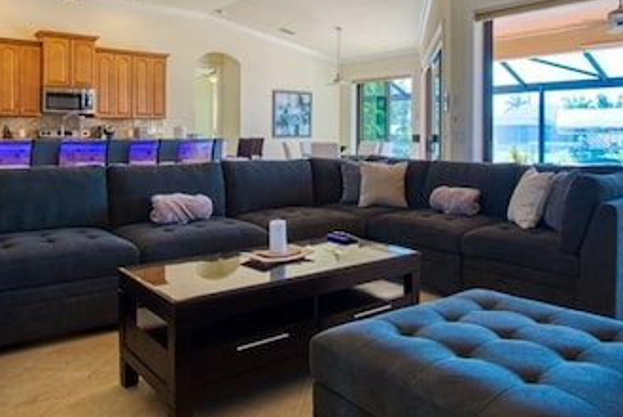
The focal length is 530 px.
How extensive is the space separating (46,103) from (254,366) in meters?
6.49

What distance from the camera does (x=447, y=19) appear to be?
204 inches

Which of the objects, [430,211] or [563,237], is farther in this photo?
[430,211]

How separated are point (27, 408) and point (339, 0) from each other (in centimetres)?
670

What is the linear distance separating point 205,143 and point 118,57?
2162 millimetres

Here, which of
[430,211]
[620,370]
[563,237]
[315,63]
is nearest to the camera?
[620,370]

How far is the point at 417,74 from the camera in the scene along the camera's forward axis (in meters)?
9.54

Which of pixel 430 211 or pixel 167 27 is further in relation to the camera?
pixel 167 27

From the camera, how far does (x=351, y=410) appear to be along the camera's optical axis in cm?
166

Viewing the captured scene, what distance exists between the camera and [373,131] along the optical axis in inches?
441

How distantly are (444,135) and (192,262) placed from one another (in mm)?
3750

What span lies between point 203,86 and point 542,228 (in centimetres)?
967

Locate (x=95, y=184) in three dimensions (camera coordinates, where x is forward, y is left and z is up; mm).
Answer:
(3629, 1460, 182)

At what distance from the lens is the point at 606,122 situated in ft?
24.9

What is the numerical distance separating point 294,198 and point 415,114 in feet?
19.2

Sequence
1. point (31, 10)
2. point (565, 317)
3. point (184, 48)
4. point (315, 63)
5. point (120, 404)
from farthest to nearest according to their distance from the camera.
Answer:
point (315, 63) > point (184, 48) > point (31, 10) > point (120, 404) > point (565, 317)

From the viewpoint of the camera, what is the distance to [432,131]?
8.25 metres

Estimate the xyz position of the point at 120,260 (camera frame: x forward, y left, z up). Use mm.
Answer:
(3118, 1091, -277)

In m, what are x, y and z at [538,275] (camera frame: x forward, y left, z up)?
(3.16, -1.35, -0.38)

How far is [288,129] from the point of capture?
10428mm

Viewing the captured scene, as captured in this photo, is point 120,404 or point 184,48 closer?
point 120,404

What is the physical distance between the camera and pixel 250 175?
4299 millimetres

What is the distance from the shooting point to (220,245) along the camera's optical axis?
3.47 metres
